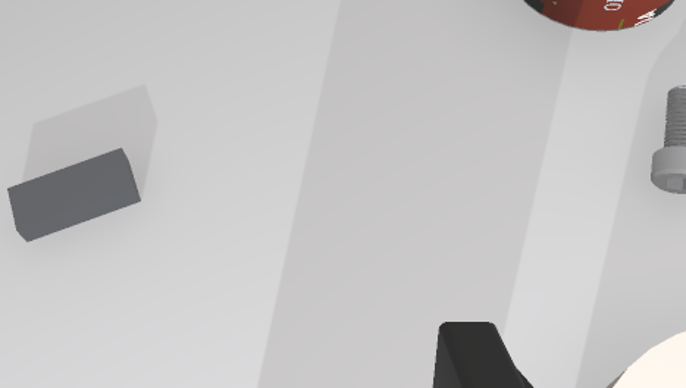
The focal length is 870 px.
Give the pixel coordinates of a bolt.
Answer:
[680, 146]

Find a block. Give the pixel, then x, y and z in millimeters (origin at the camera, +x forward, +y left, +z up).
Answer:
[72, 194], at (333, 106, -1)

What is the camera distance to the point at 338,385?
1.031 ft

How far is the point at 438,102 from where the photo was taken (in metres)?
0.361

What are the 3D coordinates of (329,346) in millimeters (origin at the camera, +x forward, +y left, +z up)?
(320, 5, -55)

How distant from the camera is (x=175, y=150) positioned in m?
0.354

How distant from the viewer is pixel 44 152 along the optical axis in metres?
0.355

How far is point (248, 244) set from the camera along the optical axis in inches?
13.25

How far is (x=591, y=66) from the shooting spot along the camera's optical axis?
36.6cm

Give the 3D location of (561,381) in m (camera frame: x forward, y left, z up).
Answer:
(0.315, -0.074, -0.064)

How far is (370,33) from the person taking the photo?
14.79 inches

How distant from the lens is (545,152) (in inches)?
13.80
